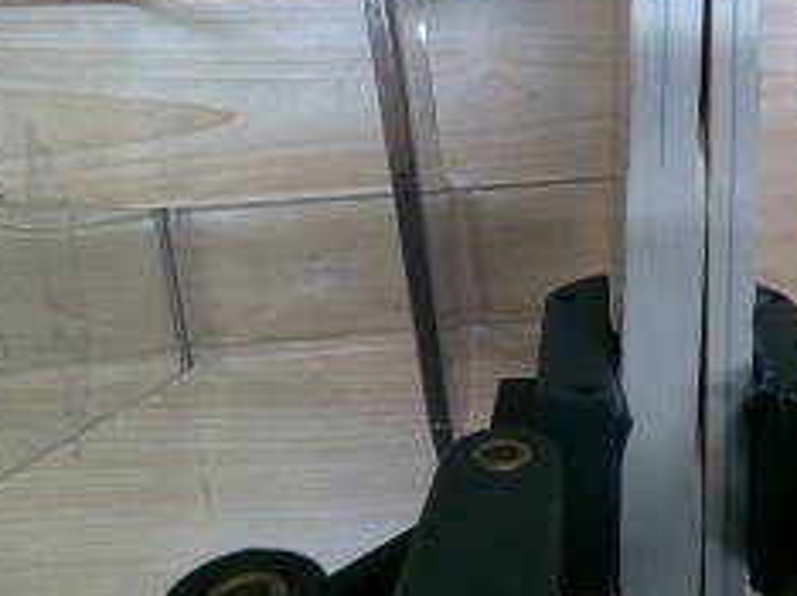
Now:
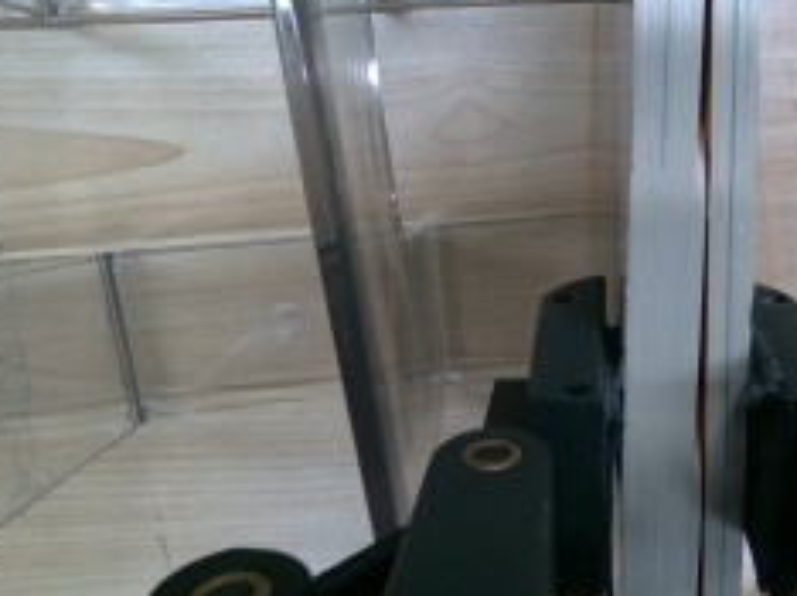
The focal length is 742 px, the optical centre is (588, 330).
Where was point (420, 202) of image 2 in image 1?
[449, 166]
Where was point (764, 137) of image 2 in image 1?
[770, 108]
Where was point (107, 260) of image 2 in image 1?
[162, 216]
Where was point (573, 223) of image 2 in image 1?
[592, 187]
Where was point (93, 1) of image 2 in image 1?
out of view
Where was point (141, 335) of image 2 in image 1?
[190, 288]
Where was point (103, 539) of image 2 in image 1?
[151, 482]
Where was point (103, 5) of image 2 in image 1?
out of view
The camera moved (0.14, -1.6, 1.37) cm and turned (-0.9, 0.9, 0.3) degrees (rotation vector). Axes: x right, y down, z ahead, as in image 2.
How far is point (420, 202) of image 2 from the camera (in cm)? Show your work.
Match in image 1: (449, 166)
Lens distortion: small
With the camera's turn undone = (449, 166) rotated by (0.9, -0.9, -0.3) degrees = (435, 154)
Parallax in y = 154 - 202 = -48 px
Pixels from centre = 154 - 330 = -176 px
Depth = (focal length · move down - pixels from centre · move ahead) / parallax = (742 · (-1.6) - (-176) · 1.37) / (-48) = (-1187.2 - (-241.12)) / (-48) = -946.08 / (-48) = 19.7 cm
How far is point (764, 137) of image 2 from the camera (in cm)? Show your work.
Match in image 1: (770, 108)
Lens distortion: small
With the camera's turn undone = (770, 108) rotated by (0.9, -0.9, -0.3) degrees = (757, 95)
Parallax in y = 95 - 137 = -42 px
Pixels from centre = 95 - 330 = -235 px
Depth = (focal length · move down - pixels from centre · move ahead) / parallax = (742 · (-1.6) - (-235) · 1.37) / (-42) = (-1187.2 - (-321.95)) / (-42) = -865.25 / (-42) = 20.6 cm
